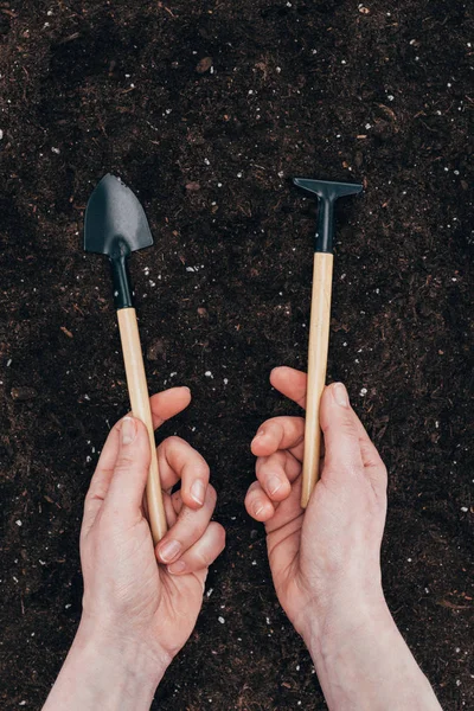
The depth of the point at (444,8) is 62.8 centimeters.
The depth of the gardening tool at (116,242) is 59.3 centimeters.
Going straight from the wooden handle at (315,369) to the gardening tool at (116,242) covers 14.9 centimeters.
